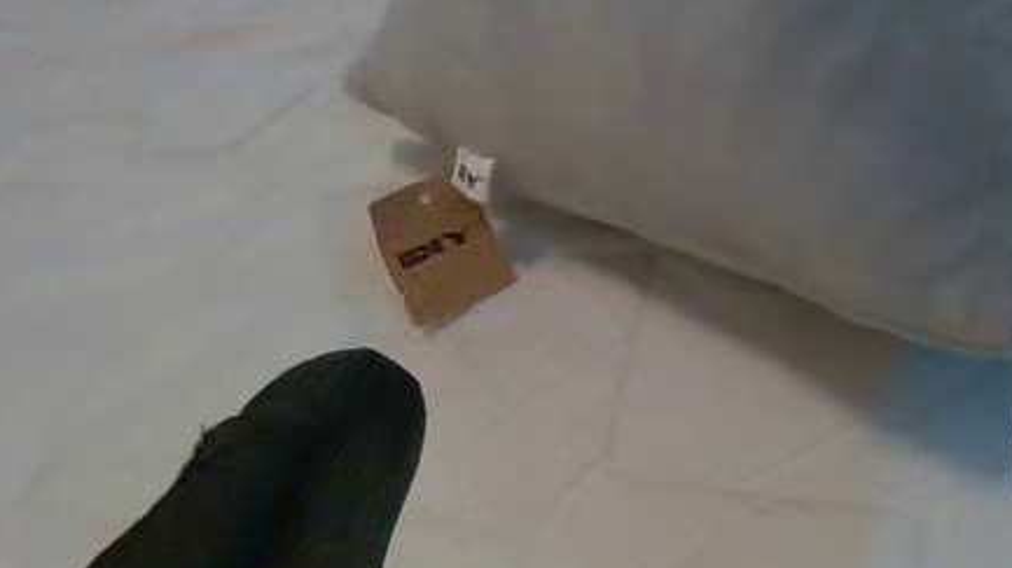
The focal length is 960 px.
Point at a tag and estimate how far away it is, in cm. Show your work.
Location: (438, 244)
Endpoints: (408, 185), (469, 306)
Size in the image = √((469 − 408)² + (306 − 185)²) = 136 px
Physical size ≈ 4.7 cm
Distance = focal length × physical size ÷ size in the image = 960 × 4.7 ÷ 136 = 33.2 cm
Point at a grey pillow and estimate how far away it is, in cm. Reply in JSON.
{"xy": [793, 26], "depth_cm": 20.5}
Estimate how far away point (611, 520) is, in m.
0.268
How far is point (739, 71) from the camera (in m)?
0.215
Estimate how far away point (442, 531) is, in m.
0.280
